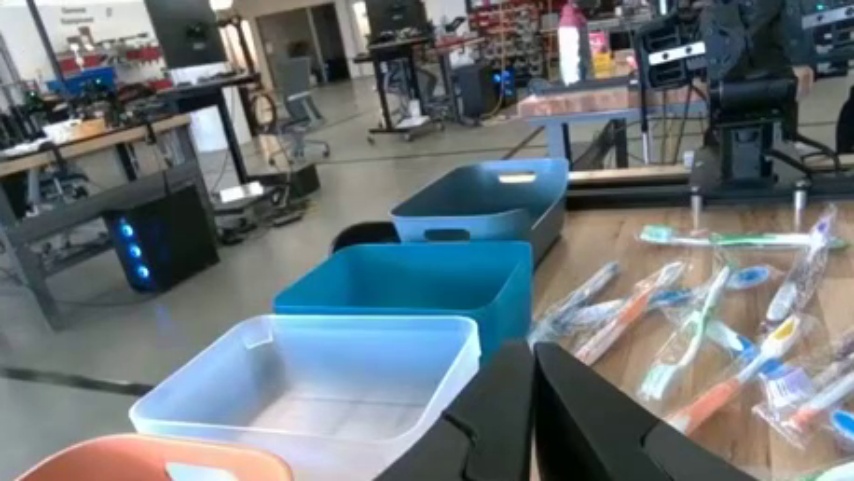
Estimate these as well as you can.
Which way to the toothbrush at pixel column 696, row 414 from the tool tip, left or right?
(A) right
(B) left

(A) right

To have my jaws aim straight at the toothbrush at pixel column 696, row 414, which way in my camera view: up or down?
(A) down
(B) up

(A) down

